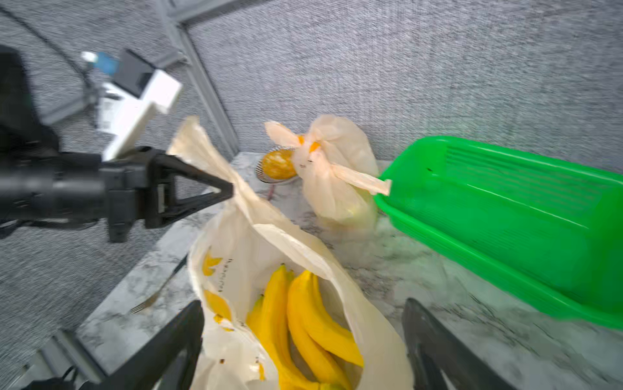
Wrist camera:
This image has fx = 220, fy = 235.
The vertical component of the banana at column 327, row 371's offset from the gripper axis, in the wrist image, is 11.5 inches down.
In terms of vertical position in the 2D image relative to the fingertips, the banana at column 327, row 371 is further down.
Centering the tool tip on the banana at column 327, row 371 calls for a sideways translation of 1.4 inches right.
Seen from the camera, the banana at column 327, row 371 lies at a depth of 13.1 inches.
